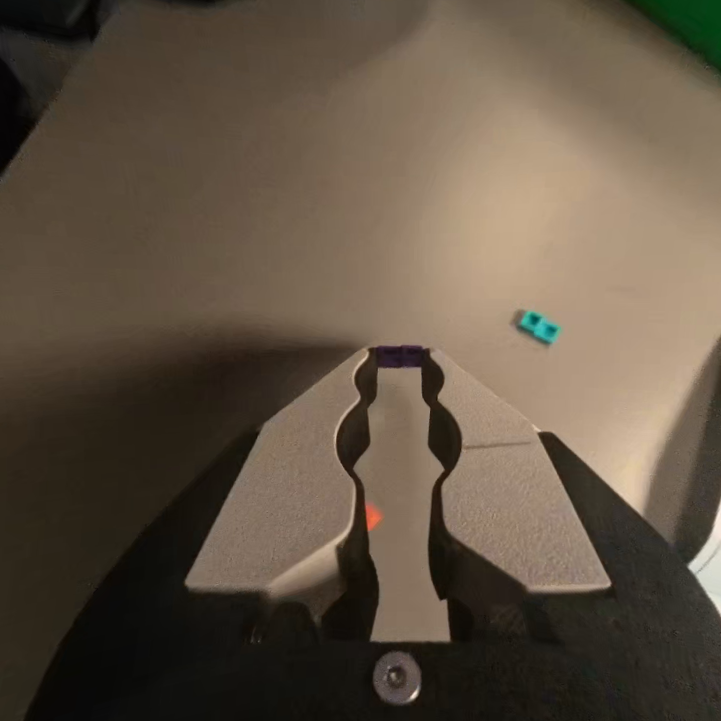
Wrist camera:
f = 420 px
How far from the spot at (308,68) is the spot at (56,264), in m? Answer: About 0.139m.
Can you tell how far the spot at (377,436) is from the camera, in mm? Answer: About 168mm.
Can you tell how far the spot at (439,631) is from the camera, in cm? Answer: It's about 15.2cm away.
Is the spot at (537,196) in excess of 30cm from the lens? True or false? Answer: False.
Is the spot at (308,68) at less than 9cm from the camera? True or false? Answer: False.
